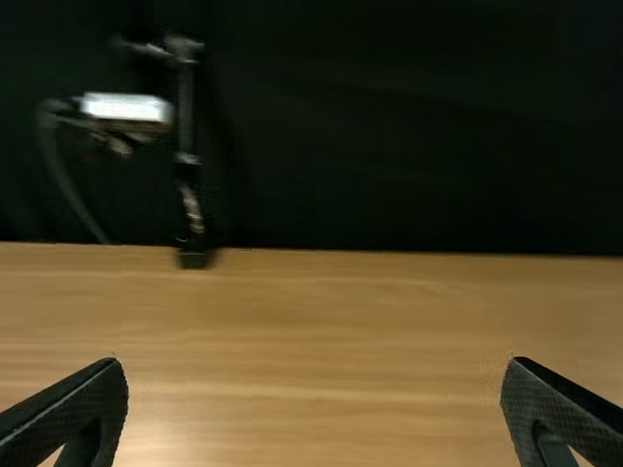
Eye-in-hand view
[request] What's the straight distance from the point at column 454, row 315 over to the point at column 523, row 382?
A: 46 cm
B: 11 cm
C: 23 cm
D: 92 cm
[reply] A
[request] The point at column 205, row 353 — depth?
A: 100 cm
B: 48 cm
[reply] B
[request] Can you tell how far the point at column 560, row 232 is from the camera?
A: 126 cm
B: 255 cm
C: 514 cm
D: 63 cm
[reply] D
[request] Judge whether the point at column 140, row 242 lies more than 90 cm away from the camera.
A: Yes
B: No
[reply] B
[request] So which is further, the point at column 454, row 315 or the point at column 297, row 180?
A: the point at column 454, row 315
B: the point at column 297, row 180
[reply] B
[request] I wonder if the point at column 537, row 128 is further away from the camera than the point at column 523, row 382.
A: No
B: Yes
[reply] B
